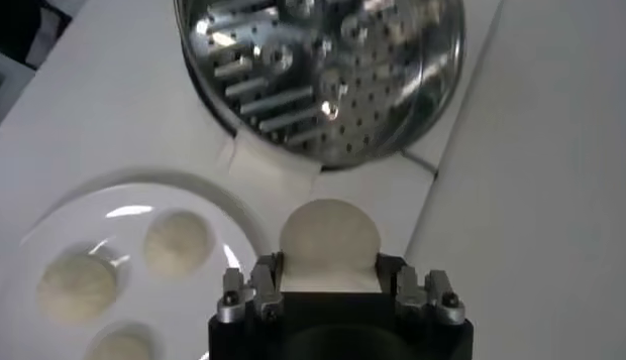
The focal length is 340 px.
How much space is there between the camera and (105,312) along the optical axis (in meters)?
0.428

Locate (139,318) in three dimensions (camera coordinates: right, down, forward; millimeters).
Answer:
(-231, 184, 440)

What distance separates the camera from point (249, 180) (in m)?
0.504

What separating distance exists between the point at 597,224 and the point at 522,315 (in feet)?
0.884

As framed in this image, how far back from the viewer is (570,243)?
66.8 cm

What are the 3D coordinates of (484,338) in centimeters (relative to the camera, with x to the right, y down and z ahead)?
(30.6, 28.4, 59.0)

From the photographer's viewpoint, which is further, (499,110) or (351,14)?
(499,110)

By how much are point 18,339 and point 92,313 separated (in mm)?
93

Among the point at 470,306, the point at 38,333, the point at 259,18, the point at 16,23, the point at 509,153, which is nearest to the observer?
the point at 259,18

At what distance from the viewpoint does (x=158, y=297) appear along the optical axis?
0.448 m

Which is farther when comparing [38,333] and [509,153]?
[509,153]

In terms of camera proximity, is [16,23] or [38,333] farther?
[16,23]

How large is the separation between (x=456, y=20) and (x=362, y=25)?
0.349 ft

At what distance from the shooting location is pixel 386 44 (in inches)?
16.35

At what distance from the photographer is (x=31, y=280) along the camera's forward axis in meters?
0.401

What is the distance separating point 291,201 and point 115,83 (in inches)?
11.71

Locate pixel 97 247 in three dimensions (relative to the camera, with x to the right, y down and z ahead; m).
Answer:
(-0.280, 0.088, 0.431)

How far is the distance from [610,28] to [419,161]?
0.606 meters

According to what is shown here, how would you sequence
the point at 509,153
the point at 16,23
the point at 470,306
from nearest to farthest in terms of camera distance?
1. the point at 470,306
2. the point at 509,153
3. the point at 16,23

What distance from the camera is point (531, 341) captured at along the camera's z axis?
61.8 centimetres

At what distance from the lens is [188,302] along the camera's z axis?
458 millimetres

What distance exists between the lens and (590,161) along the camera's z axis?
70.4cm

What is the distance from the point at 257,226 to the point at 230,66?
0.779 ft
